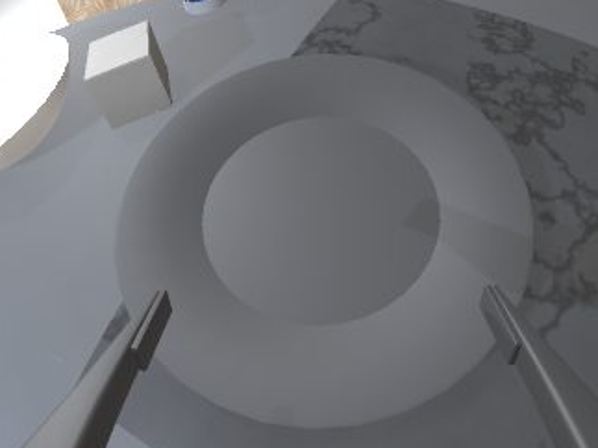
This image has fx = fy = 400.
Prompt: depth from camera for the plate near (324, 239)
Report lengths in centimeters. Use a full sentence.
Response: From where the picture was taken, the plate near (324, 239) is about 22.0 cm away.

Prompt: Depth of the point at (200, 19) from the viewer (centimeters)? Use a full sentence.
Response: The point at (200, 19) is at a depth of 35.0 cm.

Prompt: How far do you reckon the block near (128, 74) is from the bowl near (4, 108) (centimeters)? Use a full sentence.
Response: A string stretched from the block near (128, 74) to the bowl near (4, 108) would measure 18.6 cm.

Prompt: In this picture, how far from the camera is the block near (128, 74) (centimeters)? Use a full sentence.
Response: The block near (128, 74) is at a depth of 25.2 cm.

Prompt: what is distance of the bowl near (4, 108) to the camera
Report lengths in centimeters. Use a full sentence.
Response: The distance from the camera to the bowl near (4, 108) comes out to 31.5 cm.

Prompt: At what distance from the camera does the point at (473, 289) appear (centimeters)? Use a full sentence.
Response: Seen from the camera, the point at (473, 289) lies at a depth of 18.7 cm.

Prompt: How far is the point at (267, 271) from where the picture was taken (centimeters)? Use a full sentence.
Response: From where the picture was taken, the point at (267, 271) is about 21.5 cm away.

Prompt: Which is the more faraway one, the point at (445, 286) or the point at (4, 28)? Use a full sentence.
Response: Looking at the point at (445, 286) and the point at (4, 28), the one further back is the point at (4, 28).

